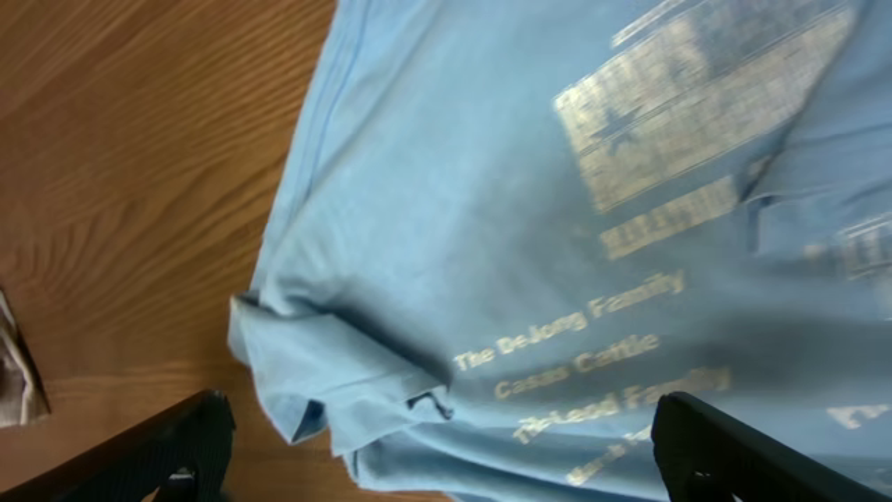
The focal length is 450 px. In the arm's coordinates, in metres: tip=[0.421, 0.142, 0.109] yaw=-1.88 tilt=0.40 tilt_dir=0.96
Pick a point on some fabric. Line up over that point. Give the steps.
Fabric: pixel (577, 237)
Spot straight below the gripper: (544, 252)
Gap right in the image ≈ 0.013 m
Gap up in the image ≈ 0.008 m
Image right, in the arm's axes = (cos(yaw), sin(yaw)) = (cos(-1.88), sin(-1.88)) = (-0.304, -0.953)
Image up, in the arm's axes = (-sin(yaw), cos(yaw)) = (0.953, -0.304)
Move = gap right * image right + gap up * image up = 0.013 * (-0.304, -0.953) + 0.008 * (0.953, -0.304) = (0.004, -0.015) m
Goal = tip + move = (0.421, 0.142) + (0.004, -0.015) = (0.425, 0.127) m
Length of the move = sqrt(0.004^2 + (-0.015)^2) = 0.016 m
Already lined up (within 0.02 m)? 0.016 < 0.02, so yes
